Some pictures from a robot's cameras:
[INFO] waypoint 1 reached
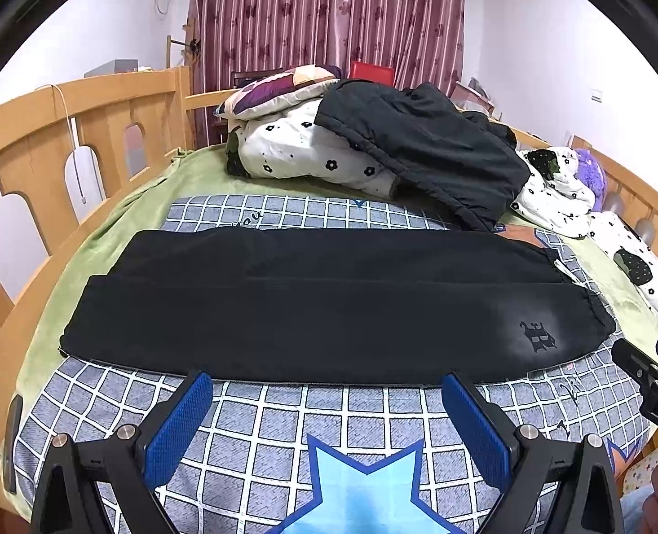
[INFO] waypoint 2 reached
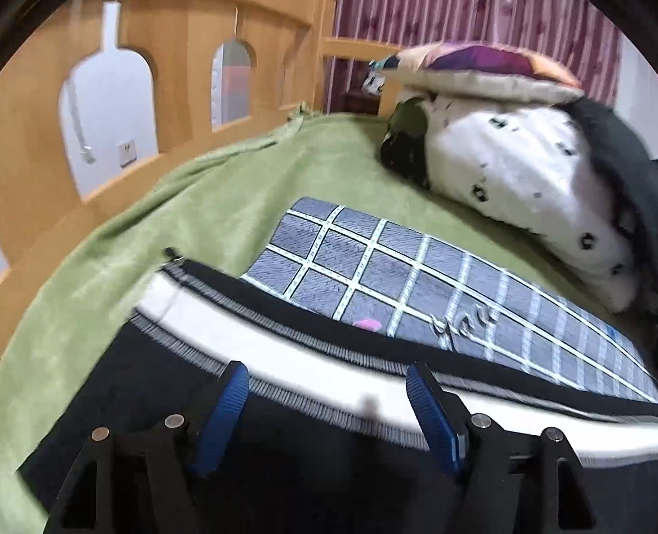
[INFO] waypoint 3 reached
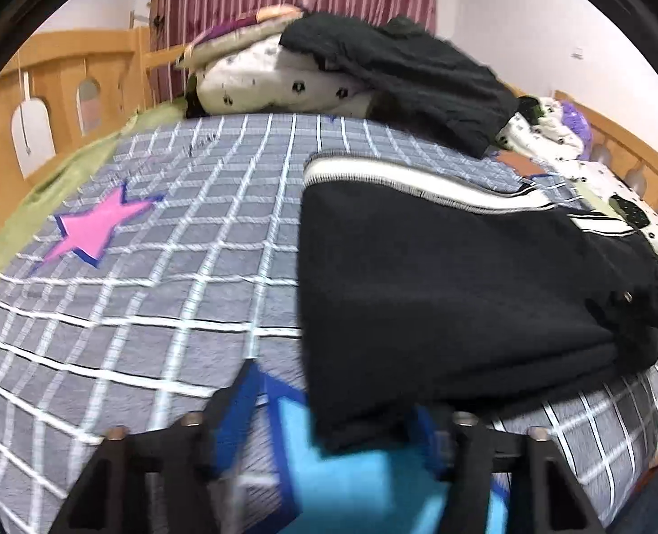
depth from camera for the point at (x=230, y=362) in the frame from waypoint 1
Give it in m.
0.262
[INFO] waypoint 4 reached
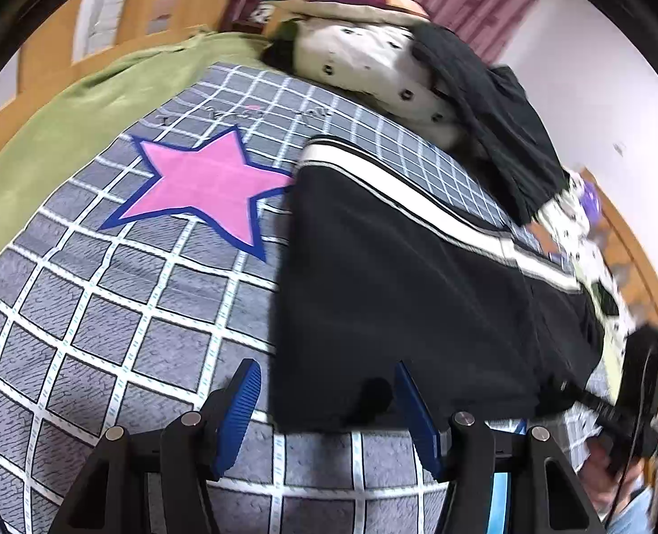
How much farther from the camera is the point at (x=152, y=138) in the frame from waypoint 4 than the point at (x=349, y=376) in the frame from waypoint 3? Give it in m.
0.102
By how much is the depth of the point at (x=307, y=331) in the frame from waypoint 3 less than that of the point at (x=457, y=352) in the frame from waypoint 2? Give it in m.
0.036
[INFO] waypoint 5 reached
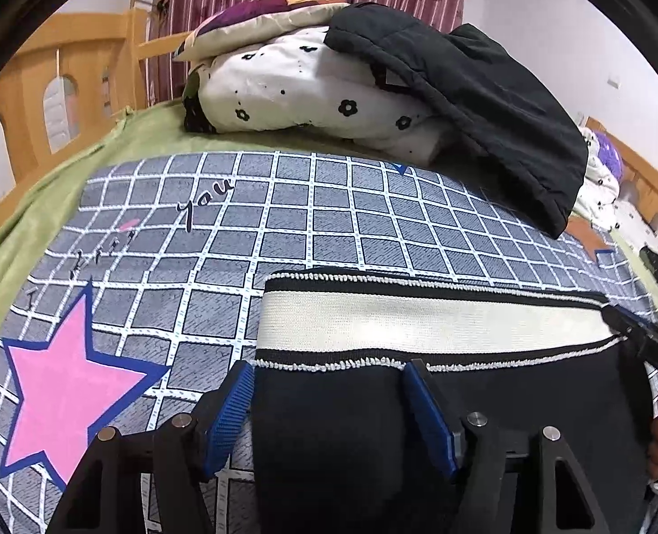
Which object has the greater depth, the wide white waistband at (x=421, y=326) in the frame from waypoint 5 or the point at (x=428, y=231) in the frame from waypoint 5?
point at (x=428, y=231) in the frame from waypoint 5
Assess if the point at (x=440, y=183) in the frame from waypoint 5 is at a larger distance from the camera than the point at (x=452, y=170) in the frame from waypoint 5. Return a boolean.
False
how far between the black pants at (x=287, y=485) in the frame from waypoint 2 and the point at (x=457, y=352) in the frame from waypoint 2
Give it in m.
0.135
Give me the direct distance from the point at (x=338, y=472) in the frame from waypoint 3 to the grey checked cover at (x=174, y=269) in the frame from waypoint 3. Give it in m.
0.163
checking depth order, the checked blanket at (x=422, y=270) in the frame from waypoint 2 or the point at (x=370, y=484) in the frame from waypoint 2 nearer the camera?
point at (x=370, y=484) in the frame from waypoint 2
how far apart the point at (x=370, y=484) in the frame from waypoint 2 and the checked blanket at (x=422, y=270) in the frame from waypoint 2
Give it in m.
0.163
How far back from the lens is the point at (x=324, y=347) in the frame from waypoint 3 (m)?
0.119
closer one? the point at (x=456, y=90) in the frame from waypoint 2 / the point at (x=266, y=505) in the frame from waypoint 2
point at (x=266, y=505) in the frame from waypoint 2
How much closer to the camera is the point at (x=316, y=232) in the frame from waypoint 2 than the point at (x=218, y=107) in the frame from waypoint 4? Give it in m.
0.056
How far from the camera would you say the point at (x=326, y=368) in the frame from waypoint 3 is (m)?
0.111
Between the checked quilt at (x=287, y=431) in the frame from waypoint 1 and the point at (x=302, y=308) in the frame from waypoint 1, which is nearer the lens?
checked quilt at (x=287, y=431) in the frame from waypoint 1
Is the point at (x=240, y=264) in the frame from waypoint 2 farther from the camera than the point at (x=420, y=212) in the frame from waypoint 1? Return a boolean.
False
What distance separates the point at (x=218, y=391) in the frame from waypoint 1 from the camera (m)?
0.245
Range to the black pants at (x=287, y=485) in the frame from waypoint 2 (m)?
0.098
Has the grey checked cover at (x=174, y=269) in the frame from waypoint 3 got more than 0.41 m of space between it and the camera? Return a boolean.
False
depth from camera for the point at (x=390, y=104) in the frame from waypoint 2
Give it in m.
0.587
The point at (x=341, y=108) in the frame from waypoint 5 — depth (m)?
0.345
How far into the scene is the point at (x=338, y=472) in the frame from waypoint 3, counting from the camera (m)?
0.088
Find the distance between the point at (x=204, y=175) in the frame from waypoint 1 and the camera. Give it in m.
0.751
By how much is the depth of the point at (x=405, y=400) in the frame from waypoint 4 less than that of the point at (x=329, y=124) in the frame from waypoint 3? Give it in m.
0.338
